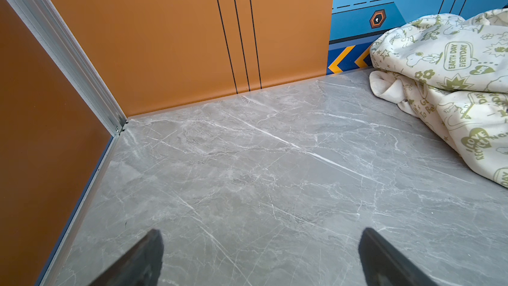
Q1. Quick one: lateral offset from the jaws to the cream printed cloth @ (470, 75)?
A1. The left/right displacement of the cream printed cloth @ (470, 75) relative to the tool tip is 0.331 meters to the right.

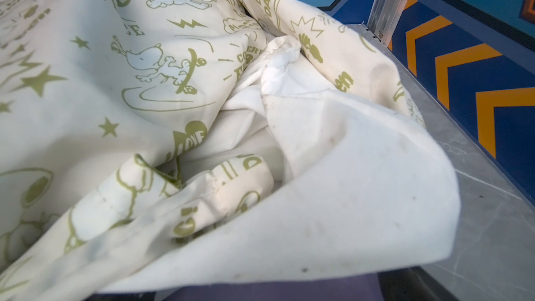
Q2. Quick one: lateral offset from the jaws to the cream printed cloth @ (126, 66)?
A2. The left/right displacement of the cream printed cloth @ (126, 66) relative to the tool tip is 0.083 meters to the left.

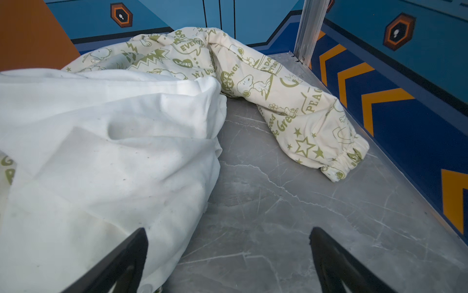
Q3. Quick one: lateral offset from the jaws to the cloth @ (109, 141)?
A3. The left/right displacement of the cloth @ (109, 141) relative to the tool tip is 0.075 meters to the left.

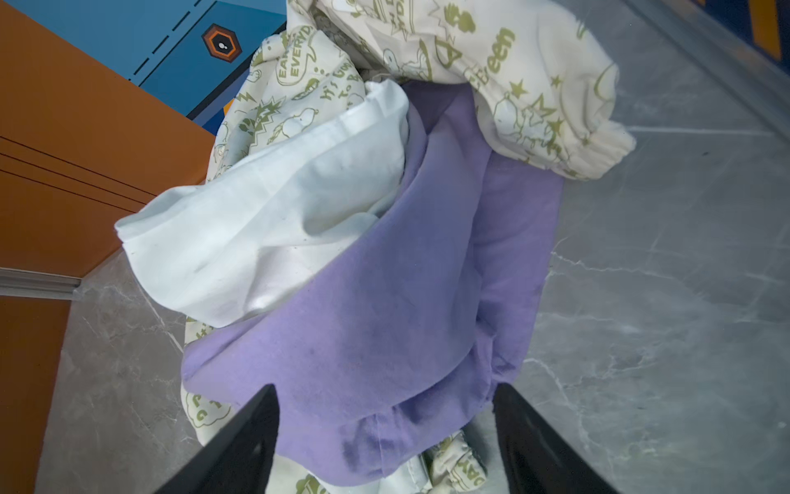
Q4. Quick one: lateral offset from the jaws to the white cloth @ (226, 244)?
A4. The left/right displacement of the white cloth @ (226, 244) relative to the tool tip is 0.083 meters to the left.

